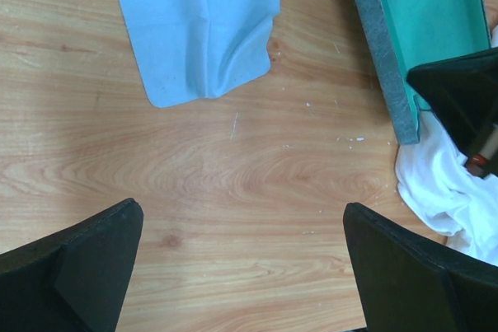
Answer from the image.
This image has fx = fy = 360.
Compared with the jaws, is the white cloth @ x=470, y=207 on the left or the right?
The white cloth @ x=470, y=207? right.
Left/right offset of the light blue cloth @ x=200, y=5 with respect to the end effector?
From here, 3.2 cm left.
Quick check: fingertips to the light blue cloth @ x=200, y=5, along the approach axis, how far?
Around 16.5 cm to go.
How far into the scene is the white cloth @ x=470, y=207, counting from the camera?
That's 40.3 cm.
